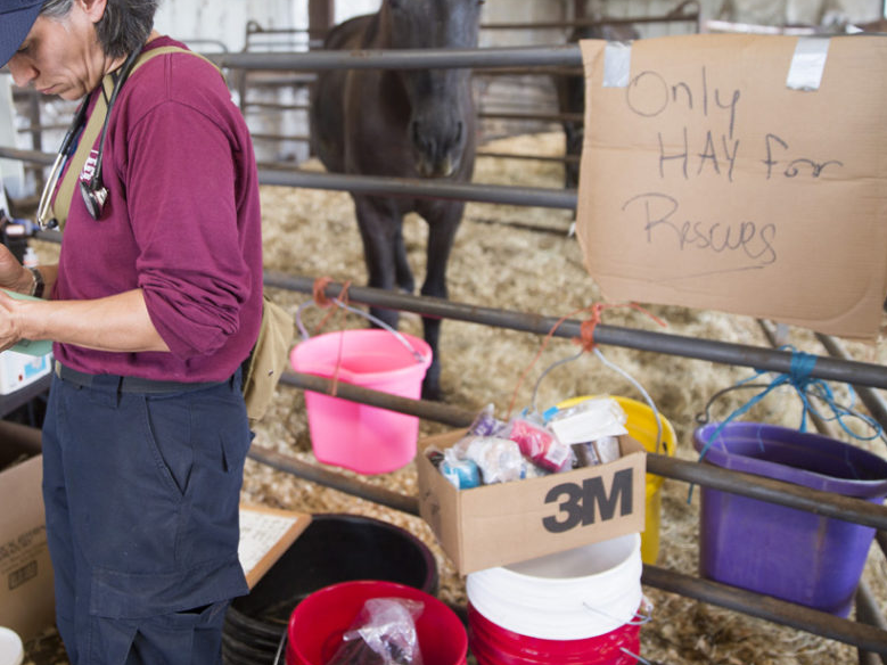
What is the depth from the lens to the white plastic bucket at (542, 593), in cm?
135.3
